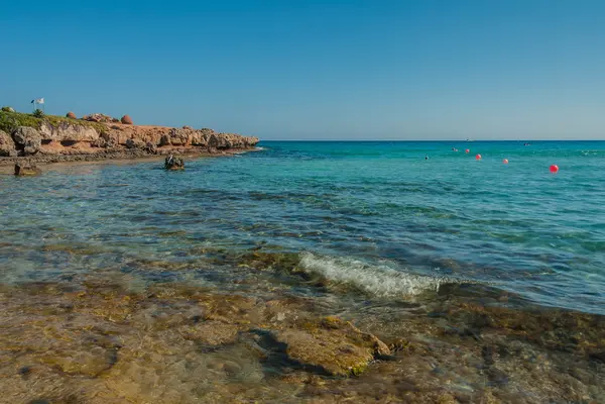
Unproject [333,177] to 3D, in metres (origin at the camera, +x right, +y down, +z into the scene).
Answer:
(2.74, -2.20, 32.53)

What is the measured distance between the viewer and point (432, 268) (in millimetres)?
8852

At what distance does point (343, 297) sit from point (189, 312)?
288cm

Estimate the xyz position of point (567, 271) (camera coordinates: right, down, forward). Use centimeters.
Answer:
(626, 163, 866)

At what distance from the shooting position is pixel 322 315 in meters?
6.29

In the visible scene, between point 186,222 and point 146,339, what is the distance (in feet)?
28.2

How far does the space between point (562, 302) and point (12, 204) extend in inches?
806

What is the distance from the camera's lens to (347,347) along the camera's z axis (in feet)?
16.4

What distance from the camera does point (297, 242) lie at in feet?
35.9

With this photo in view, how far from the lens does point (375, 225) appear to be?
13266 mm

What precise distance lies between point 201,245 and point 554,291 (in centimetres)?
863

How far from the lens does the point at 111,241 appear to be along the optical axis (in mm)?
10750

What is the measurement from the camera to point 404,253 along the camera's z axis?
1007 cm

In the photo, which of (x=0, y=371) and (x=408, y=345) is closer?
(x=0, y=371)

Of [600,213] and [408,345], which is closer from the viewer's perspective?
[408,345]

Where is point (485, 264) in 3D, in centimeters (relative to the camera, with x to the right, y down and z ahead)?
(457, 155, 913)

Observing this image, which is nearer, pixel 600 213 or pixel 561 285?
pixel 561 285

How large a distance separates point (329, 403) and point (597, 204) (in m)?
19.4

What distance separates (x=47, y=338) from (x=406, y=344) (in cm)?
516

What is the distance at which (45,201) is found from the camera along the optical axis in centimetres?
1744

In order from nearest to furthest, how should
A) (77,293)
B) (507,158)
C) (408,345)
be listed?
1. (408,345)
2. (77,293)
3. (507,158)

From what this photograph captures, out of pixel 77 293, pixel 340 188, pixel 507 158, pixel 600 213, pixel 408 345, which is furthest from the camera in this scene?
pixel 507 158

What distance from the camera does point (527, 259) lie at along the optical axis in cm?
953
